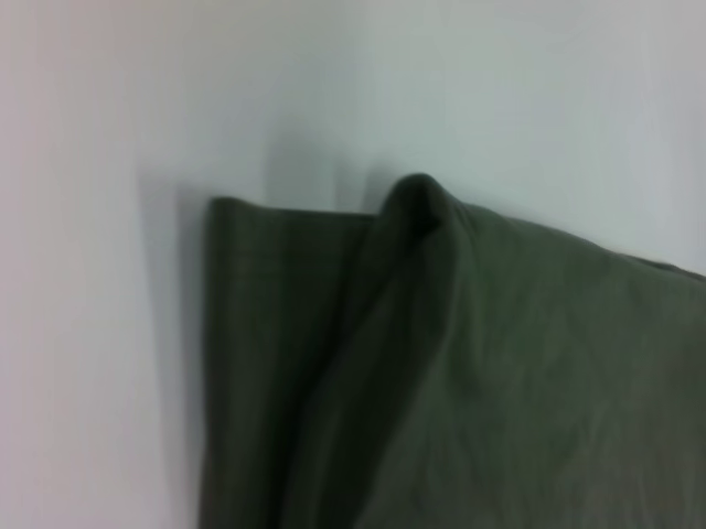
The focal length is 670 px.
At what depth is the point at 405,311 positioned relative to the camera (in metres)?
0.198

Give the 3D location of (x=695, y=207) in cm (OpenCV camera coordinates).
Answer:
(24.5, -4.3, 47.6)

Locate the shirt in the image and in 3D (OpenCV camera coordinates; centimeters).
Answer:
(498,375), at (5.8, 4.1, 25.8)

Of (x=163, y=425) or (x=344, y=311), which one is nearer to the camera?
(x=163, y=425)

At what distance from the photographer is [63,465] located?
0.153 meters

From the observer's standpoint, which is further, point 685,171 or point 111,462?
point 685,171

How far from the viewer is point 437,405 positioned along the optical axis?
226mm

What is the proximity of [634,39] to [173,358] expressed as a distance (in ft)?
1.200

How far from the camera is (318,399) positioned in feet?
0.630

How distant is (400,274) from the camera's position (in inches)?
7.93

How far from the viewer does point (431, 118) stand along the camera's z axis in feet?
0.863

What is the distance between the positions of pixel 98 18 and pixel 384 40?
112 mm

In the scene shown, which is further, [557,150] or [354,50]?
[557,150]

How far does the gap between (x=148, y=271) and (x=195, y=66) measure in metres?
0.059

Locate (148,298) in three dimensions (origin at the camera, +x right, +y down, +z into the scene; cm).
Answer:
(-5.0, 0.7, 17.1)

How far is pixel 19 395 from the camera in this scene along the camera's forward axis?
148 mm

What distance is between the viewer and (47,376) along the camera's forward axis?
5.99 inches

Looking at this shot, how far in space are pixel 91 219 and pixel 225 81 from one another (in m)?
0.059
